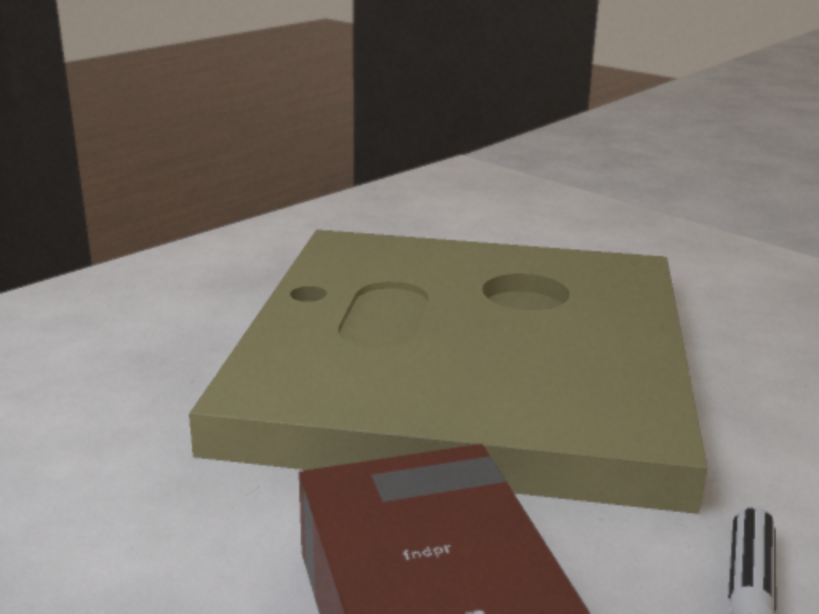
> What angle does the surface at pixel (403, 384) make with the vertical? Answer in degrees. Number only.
90
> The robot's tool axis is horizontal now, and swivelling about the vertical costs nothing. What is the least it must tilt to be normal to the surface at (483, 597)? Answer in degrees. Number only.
90
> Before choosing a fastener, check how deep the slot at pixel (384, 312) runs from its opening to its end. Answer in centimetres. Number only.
0.4
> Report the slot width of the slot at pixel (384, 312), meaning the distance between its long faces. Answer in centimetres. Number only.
3.9
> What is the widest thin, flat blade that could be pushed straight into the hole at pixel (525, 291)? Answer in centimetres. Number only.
4.7
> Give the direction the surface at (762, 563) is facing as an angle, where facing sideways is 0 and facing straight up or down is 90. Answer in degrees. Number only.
80
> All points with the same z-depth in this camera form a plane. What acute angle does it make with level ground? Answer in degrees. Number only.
64
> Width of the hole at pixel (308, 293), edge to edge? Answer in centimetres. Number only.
2.0
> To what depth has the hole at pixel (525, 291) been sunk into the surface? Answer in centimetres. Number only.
1.1
